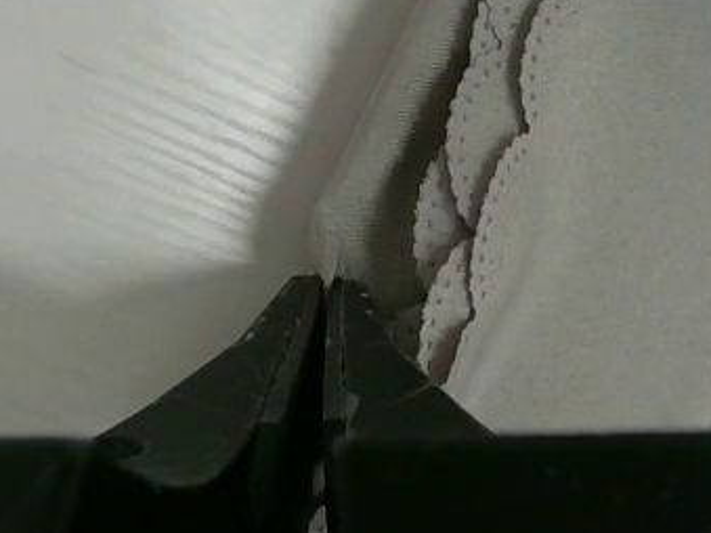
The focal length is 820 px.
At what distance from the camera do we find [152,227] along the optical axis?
14.8 centimetres

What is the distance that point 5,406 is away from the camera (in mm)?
143

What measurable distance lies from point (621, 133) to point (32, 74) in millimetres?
110

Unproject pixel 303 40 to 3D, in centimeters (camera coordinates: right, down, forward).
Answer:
(-1.0, -4.3, 15.5)

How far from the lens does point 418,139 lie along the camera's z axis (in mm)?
147

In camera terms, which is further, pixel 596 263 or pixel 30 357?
pixel 596 263

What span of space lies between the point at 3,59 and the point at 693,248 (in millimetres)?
142

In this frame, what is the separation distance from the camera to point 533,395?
0.529ft

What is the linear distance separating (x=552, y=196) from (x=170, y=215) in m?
0.071

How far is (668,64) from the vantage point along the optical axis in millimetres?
163

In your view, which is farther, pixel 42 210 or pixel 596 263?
pixel 596 263

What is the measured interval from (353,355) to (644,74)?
95mm

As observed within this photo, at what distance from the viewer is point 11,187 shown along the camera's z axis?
0.139m

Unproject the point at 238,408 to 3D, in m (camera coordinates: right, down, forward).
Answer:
(-0.012, 0.015, 0.087)

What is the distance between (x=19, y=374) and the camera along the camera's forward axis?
0.143 meters

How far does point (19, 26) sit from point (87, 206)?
0.032 meters

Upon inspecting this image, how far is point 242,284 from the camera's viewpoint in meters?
0.155

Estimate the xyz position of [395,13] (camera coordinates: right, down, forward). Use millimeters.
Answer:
(8, -50, 159)

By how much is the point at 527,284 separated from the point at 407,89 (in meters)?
0.043

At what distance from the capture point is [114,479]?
0.113ft
